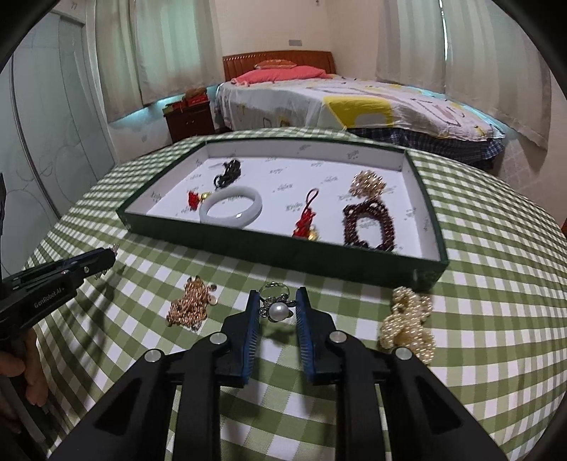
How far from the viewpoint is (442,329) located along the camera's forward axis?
11.2 centimetres

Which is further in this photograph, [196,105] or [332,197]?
[196,105]

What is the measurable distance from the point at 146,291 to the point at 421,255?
0.24 meters

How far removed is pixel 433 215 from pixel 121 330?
0.28m

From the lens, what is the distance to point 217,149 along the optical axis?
347 mm

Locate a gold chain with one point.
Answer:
(190,307)

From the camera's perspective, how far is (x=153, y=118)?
1817 millimetres

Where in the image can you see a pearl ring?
(276, 309)

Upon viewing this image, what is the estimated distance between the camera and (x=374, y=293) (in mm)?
144

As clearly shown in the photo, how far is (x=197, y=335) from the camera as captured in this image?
135mm

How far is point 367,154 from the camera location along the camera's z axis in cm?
27.2

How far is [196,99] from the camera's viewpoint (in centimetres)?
166.0

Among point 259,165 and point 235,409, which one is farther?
point 259,165

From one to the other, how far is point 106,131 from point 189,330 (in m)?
2.70

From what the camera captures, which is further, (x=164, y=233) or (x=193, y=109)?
(x=193, y=109)

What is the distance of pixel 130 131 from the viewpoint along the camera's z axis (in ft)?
5.89

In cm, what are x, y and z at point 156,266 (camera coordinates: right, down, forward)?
(-11.5, 2.2, 18.5)

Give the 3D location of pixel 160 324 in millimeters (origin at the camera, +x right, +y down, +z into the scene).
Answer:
(-89, 62, 142)

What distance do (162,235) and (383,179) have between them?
10.80 inches
